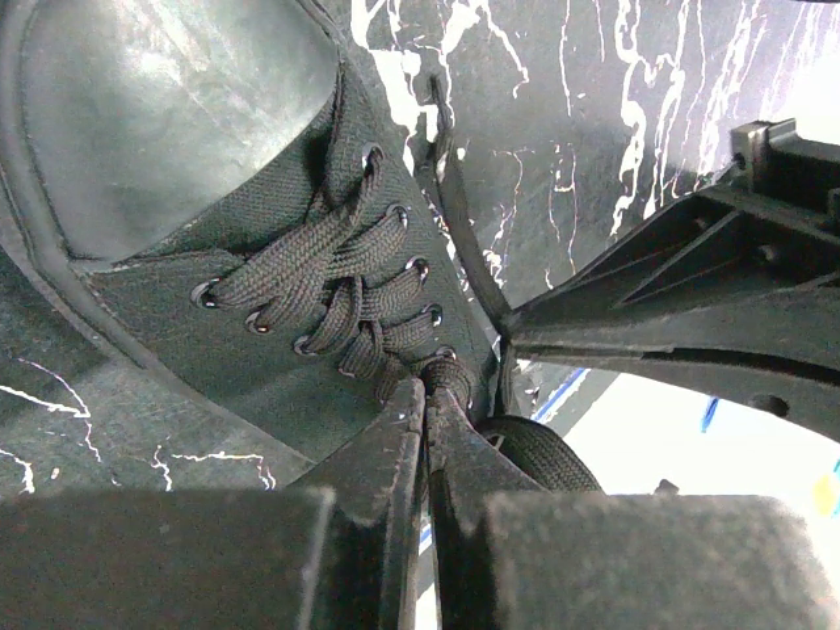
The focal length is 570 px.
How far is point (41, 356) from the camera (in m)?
0.140
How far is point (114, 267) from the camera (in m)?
0.108
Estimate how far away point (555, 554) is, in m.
0.031
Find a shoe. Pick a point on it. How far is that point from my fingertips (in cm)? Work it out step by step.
Where the fingertips would meet: pixel (423, 388), depth: about 14.9 cm
Shoe: pixel (177, 154), depth: about 10.3 cm
Forward = object depth - fingertip depth = 10.3 - 14.9 = -4.6 cm
Right of the fingertips: about -4.4 cm
Down from the fingertips: about -4.8 cm
Total distance = sqrt(forward^2 + right^2 + down^2) = sqrt((-4.6)^2 + (-4.4)^2 + (-4.8)^2) = 8.0 cm
